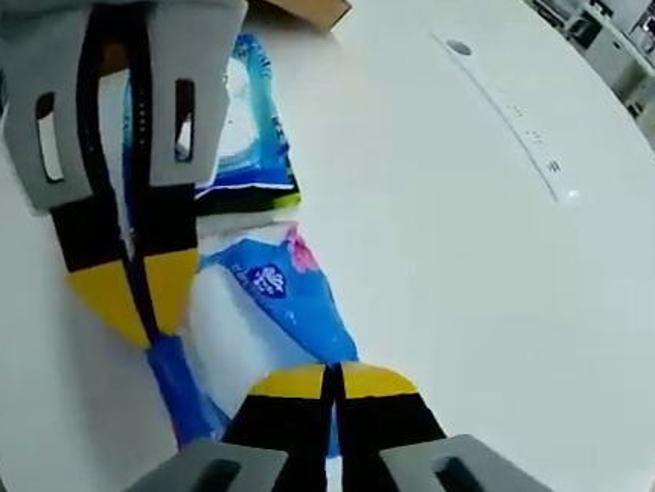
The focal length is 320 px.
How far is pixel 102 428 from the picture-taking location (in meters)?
0.14

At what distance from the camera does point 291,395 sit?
8.4 centimetres

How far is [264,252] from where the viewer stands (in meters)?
0.16

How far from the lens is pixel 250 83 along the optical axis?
0.700 feet

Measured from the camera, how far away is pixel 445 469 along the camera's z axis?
54mm

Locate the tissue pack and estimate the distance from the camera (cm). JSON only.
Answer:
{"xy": [279, 311], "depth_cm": 14.1}

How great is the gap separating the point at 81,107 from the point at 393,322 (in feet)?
0.64

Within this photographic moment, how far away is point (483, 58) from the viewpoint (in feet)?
1.19

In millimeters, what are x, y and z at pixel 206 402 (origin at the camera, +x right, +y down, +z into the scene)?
(-47, 62, 109)

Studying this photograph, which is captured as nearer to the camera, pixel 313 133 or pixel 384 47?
pixel 313 133

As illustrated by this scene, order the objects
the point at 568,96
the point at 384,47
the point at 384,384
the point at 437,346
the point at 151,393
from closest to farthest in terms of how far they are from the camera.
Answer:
the point at 384,384 < the point at 151,393 < the point at 437,346 < the point at 384,47 < the point at 568,96

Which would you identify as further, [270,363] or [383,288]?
[383,288]

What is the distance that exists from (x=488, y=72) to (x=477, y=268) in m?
0.30

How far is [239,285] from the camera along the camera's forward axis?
140 mm

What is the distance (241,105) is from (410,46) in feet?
0.84

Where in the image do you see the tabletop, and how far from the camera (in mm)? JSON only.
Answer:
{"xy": [454, 242], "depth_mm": 231}

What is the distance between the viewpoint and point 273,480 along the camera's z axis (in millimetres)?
50

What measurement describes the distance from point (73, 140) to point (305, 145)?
0.19 metres

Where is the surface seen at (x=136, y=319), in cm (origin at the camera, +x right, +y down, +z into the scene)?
(-7.0, 2.8, 10.1)
